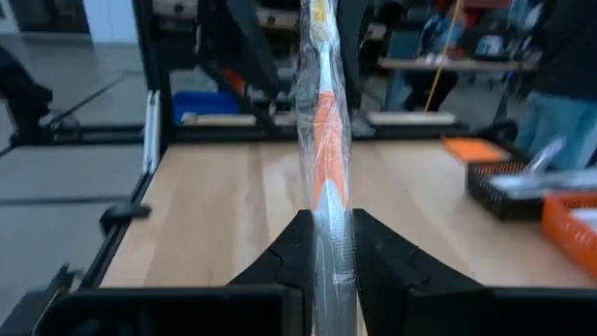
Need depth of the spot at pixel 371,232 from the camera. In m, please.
0.085 metres

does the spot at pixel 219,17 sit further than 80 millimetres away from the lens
Yes

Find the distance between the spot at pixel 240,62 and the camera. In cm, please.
19.2 centimetres

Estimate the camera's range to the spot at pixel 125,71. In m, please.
4.172 metres

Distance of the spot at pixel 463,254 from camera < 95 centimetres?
Yes

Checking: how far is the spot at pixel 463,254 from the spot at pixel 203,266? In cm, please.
32.3 centimetres

